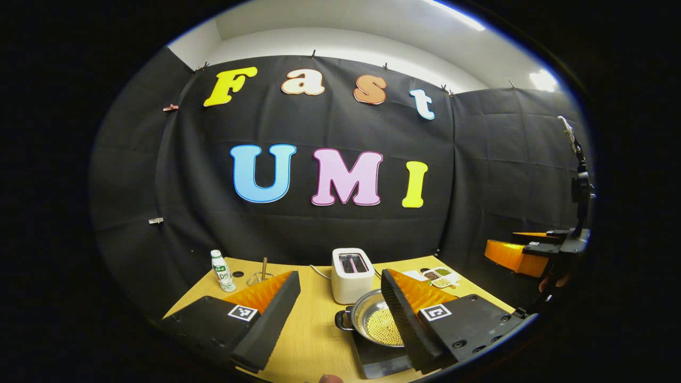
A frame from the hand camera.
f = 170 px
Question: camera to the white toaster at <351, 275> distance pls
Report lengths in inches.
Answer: The depth is 18.0 inches.

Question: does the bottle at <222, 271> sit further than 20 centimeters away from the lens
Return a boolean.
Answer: True

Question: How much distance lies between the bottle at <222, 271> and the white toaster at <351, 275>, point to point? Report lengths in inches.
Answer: Straight line: 17.2 inches.

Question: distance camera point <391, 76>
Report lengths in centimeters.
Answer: 83.1 centimeters.

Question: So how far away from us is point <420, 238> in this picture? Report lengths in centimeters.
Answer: Close to 100.9 centimeters.

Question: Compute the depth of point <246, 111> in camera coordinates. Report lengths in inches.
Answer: Approximately 27.5 inches.

